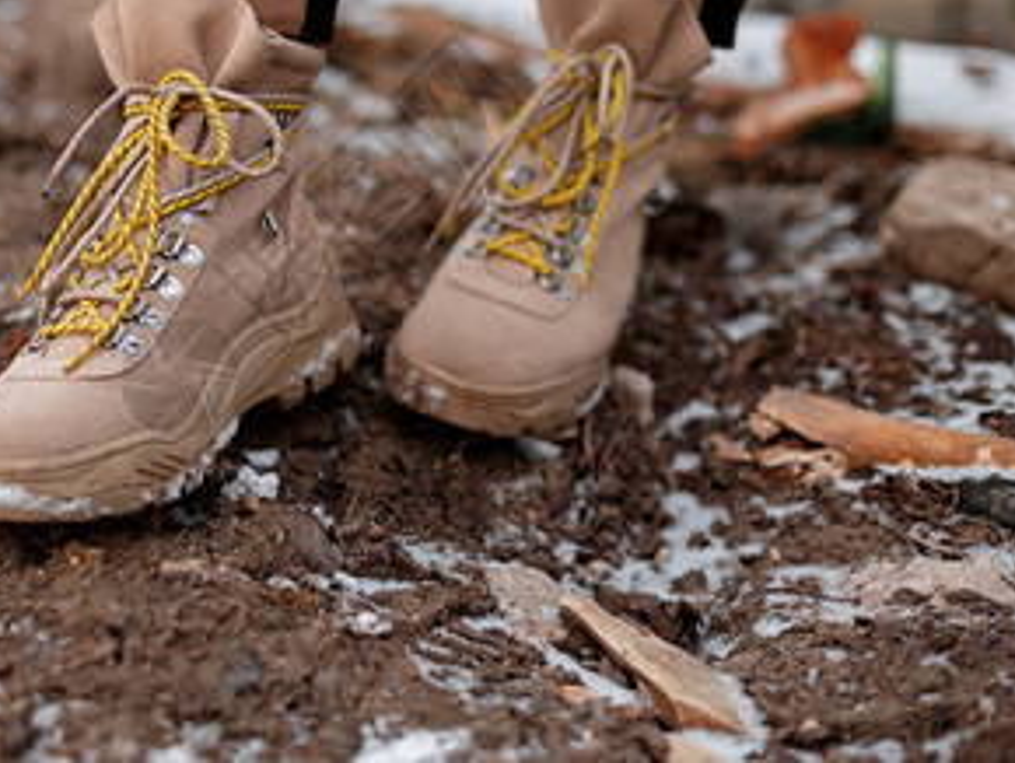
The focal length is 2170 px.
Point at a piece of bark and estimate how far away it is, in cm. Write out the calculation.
Pixel: (659, 670)
Opposite edges: (565, 596), (740, 733)
Size in the image = √((740 − 565)² + (733 − 596)²) = 222 px
True size ≈ 8.3 cm
Depth = focal length × true size ÷ size in the image = 2170 × 8.3 ÷ 222 = 81.1 cm
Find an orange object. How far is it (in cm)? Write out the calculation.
Pixel: (806, 85)
Opposite edges: (740, 159), (862, 19)
Size in the image = √((862 − 740)² + (159 − 19)²) = 186 px
True size ≈ 10.7 cm
Depth = focal length × true size ÷ size in the image = 2170 × 10.7 ÷ 186 = 124.8 cm
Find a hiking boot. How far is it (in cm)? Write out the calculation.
Pixel: (166, 274)
Opposite edges: (75, 519), (250, 8)
Size in the image = √((250 − 75)² + (519 − 8)²) = 540 px
True size ≈ 22.1 cm
Depth = focal length × true size ÷ size in the image = 2170 × 22.1 ÷ 540 = 88.8 cm
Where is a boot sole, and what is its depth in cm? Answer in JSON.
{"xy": [183, 453], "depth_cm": 86.3}
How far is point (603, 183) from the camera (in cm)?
100.6
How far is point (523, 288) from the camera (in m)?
0.976
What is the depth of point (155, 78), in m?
0.896
